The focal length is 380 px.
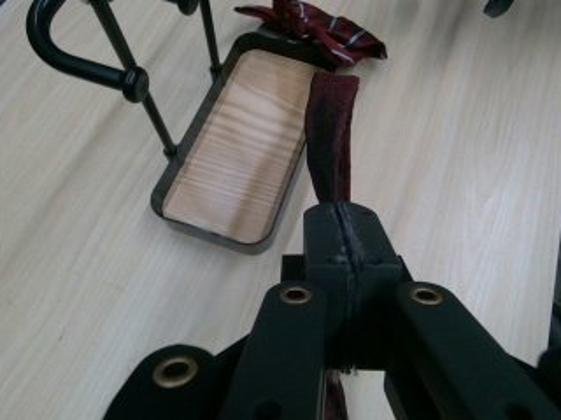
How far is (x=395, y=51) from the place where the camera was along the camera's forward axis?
0.387 metres

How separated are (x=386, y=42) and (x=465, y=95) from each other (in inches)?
3.89

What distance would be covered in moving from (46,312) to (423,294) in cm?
30.8

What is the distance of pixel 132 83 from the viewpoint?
0.461ft

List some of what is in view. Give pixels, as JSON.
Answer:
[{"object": "strap", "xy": [330, 132]}]

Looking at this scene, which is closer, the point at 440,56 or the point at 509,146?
the point at 509,146

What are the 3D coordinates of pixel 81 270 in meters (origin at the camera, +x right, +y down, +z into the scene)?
(-0.156, 0.048, 0.308)

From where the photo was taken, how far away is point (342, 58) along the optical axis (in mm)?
327

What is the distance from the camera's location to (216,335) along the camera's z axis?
0.938ft

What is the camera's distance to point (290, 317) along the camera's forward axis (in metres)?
0.067

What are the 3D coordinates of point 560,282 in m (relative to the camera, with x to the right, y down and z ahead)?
(0.274, 0.071, 0.355)

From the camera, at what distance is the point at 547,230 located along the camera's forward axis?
307 millimetres

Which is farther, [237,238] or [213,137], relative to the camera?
[213,137]

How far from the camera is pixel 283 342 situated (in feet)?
0.199

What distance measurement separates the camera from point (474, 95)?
0.363 meters

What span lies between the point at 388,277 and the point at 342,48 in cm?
30.6

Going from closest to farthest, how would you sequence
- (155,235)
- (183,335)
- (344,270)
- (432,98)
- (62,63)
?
(344,270)
(62,63)
(183,335)
(155,235)
(432,98)

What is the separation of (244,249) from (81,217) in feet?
0.470
